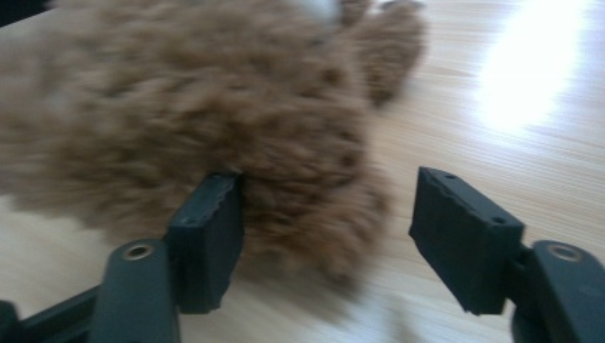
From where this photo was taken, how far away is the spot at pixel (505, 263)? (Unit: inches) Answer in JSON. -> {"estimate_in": 2.7}
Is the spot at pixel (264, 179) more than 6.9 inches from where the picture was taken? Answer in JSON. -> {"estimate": false}
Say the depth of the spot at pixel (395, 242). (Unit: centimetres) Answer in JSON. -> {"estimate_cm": 14.8}
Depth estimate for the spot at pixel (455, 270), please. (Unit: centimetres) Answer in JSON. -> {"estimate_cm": 7.9}
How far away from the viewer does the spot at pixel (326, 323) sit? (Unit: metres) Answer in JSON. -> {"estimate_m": 0.126}
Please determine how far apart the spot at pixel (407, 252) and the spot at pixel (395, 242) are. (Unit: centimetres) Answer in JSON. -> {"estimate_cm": 0.7}
